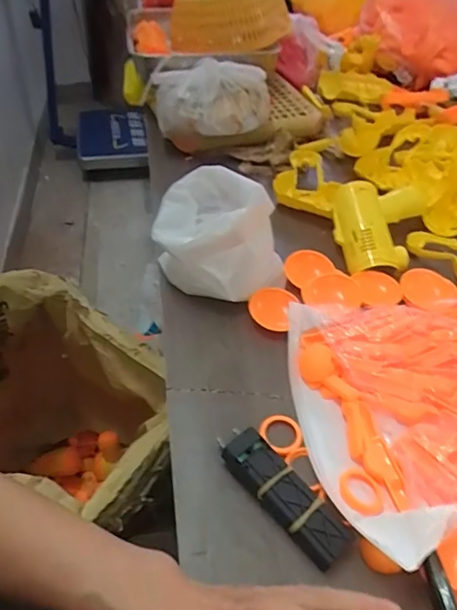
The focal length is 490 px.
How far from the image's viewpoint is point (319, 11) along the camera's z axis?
41.65 inches

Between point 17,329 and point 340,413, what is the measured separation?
59.7 cm

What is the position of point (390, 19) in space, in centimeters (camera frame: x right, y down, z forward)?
(29.9, -52.6, 89.8)

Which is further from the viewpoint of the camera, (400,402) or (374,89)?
(374,89)

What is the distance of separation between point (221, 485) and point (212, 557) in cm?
5.3

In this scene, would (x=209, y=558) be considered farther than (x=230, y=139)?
No

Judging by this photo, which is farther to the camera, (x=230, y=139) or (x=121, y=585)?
(x=230, y=139)

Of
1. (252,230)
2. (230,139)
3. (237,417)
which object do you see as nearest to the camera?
(237,417)

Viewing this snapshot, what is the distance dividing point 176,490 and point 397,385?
210mm

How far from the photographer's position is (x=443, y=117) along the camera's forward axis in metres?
0.790

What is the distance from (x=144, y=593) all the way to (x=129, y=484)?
11.82 inches

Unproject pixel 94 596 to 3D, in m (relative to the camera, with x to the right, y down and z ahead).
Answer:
(-0.079, 0.172, 0.287)

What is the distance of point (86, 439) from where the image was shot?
104.7cm

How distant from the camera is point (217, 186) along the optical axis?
0.534m

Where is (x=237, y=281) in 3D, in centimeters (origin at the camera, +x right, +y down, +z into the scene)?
(0.9, -2.4, 49.6)

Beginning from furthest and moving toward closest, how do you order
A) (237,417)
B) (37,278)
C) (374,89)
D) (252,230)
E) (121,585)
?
(374,89) > (37,278) > (252,230) > (237,417) > (121,585)

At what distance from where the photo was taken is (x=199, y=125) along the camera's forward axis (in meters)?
0.666

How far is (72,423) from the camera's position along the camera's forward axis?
1019 mm

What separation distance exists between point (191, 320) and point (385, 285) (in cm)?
21.2

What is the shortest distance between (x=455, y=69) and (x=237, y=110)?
0.460 m

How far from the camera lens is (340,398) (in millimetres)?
435

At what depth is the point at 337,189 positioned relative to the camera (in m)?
0.599

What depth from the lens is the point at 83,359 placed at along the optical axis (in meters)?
0.916
